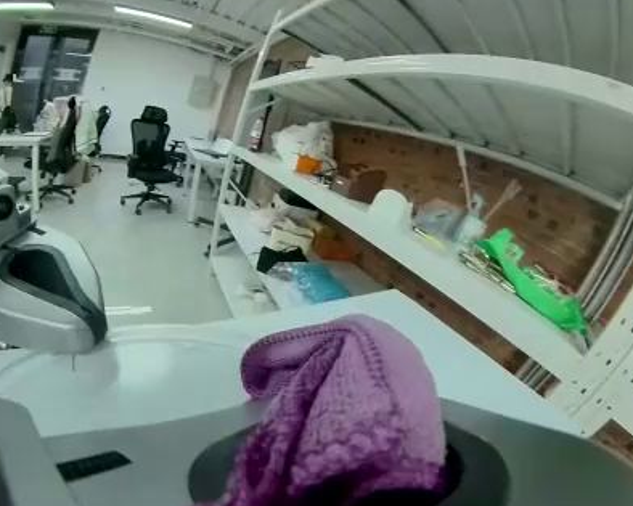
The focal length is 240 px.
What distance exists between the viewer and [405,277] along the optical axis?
1242 mm

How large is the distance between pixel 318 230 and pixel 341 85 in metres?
0.822

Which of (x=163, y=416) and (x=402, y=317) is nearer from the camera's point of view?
(x=163, y=416)

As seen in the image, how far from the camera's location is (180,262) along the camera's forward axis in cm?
200.4

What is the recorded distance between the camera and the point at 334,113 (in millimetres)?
1482

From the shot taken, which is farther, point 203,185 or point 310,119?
point 203,185

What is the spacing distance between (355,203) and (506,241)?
43.1 centimetres

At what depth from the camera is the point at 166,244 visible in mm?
2206

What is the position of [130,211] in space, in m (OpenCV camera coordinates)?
(-2.239, -0.519, 2.625)

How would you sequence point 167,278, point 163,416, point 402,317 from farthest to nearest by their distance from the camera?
point 167,278 → point 402,317 → point 163,416

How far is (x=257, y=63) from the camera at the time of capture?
1391 mm

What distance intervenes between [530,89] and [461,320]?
3.199ft

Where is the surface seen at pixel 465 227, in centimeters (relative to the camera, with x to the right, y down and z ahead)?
(45.0, -8.5, 65.4)

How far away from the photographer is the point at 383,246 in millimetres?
538

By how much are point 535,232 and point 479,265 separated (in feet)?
1.996

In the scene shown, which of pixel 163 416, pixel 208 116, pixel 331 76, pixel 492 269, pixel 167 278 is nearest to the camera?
pixel 163 416

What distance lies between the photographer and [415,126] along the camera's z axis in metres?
1.047

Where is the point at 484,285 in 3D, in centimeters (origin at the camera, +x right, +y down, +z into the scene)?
(30.3, 5.6, 37.3)

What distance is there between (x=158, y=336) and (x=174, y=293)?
70.02 inches

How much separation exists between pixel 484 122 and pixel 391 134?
734 millimetres

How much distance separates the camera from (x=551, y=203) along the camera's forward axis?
66.8 cm

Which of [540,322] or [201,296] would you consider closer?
[540,322]

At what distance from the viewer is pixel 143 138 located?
8.417ft
